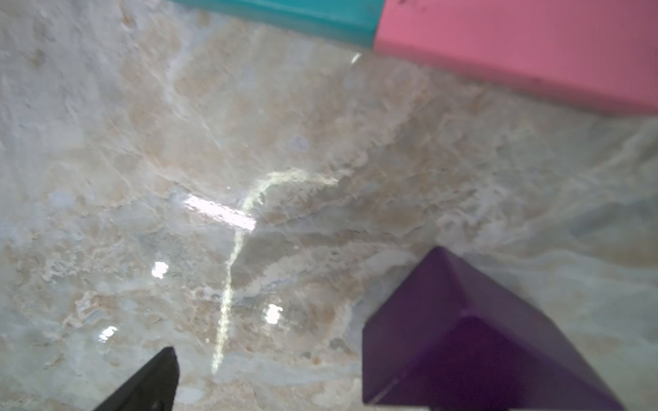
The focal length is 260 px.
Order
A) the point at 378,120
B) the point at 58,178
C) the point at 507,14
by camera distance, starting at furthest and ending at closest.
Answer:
the point at 58,178 → the point at 378,120 → the point at 507,14

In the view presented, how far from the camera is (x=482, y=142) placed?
77 mm

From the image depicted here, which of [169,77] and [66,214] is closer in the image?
[169,77]

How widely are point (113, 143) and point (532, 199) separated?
0.142 m

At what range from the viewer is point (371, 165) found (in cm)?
8.3

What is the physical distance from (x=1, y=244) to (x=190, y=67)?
0.480 ft

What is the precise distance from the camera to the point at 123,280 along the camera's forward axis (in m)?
0.114

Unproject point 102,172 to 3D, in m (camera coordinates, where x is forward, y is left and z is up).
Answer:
(0.097, 0.092, 0.012)

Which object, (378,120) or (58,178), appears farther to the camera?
(58,178)

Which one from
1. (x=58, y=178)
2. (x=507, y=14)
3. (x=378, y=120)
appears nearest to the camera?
(x=507, y=14)

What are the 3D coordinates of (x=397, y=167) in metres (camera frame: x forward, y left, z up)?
(0.082, -0.020, 0.011)

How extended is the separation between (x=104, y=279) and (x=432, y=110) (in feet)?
0.508

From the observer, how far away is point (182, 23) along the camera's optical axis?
7.6 cm

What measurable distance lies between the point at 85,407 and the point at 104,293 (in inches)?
4.29

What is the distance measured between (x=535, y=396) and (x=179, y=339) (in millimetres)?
136

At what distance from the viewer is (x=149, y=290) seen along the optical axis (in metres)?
0.113

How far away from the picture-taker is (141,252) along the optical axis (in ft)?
0.351

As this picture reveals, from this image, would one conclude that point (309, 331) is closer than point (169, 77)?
No

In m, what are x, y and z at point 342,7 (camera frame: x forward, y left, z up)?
(0.058, -0.003, 0.040)

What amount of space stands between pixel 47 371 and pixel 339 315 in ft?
0.673

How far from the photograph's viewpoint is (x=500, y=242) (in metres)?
0.085

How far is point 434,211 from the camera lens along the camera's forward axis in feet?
0.278

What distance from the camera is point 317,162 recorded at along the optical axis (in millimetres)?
84
